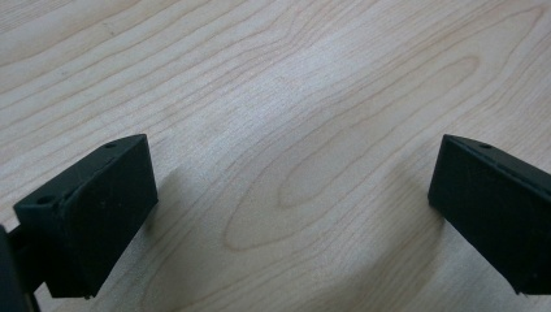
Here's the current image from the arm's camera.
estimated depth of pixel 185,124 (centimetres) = 10
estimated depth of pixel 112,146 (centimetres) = 7
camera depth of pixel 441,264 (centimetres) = 9
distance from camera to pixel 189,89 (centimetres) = 11
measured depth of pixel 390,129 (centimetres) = 10
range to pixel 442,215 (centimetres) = 9
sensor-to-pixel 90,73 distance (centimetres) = 11
